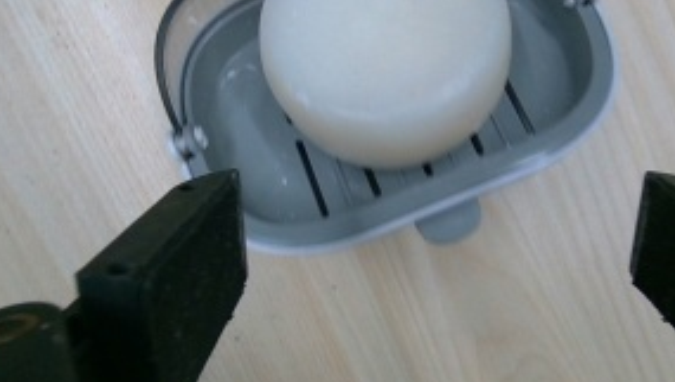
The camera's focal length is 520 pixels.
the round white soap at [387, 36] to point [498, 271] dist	11.4 cm
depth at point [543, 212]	20.2 cm
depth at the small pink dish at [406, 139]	Not in view
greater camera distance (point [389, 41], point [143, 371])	Point [389, 41]
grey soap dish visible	True
